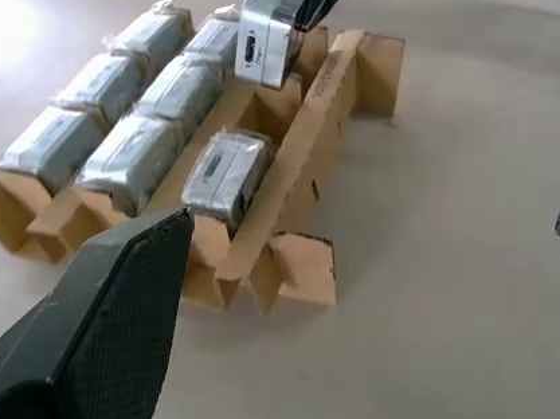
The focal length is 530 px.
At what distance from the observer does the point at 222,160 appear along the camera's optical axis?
22.6cm

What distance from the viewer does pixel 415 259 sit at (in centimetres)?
23.0

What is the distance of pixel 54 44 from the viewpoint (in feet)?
1.28

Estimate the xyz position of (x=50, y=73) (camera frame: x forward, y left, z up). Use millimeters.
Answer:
(367, 157, 94)

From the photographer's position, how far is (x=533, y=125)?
0.944ft

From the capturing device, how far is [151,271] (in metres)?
0.08

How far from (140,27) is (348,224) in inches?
6.71

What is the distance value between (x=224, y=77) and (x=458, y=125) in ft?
0.44

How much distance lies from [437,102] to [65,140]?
0.21 metres

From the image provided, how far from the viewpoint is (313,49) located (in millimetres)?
299

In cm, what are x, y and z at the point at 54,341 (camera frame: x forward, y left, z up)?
(6.3, 2.6, -1.5)

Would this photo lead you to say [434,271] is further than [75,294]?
Yes

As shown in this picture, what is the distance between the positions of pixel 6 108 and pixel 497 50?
0.32m

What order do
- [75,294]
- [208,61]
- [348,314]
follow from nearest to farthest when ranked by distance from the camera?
[75,294] → [348,314] → [208,61]

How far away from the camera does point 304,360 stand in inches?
7.96

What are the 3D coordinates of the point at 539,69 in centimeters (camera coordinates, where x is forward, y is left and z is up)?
(32.3, -16.8, 9.1)

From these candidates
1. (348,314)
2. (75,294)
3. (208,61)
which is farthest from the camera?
(208,61)

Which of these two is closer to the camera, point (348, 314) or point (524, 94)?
point (348, 314)

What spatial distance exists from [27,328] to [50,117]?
215 mm

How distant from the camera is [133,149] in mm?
234

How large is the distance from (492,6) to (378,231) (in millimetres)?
238

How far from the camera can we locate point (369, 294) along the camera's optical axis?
0.721ft
